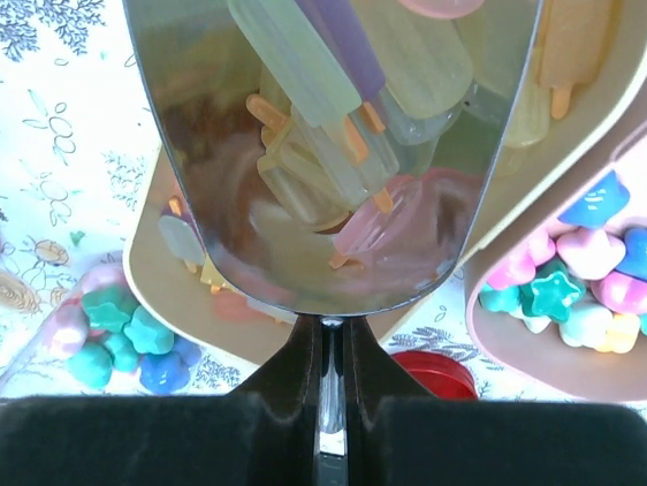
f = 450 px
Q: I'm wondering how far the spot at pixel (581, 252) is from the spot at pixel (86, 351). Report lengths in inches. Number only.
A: 8.6
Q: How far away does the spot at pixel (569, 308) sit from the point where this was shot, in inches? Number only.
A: 6.5
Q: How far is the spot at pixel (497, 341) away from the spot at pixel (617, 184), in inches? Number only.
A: 2.8
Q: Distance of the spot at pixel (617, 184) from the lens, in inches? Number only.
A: 5.8
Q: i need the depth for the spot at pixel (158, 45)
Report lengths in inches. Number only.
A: 2.9
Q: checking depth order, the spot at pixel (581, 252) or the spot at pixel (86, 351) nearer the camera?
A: spot at pixel (581, 252)
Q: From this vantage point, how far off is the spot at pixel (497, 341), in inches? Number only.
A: 6.8
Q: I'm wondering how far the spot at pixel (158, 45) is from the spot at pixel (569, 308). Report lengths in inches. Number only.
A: 6.3
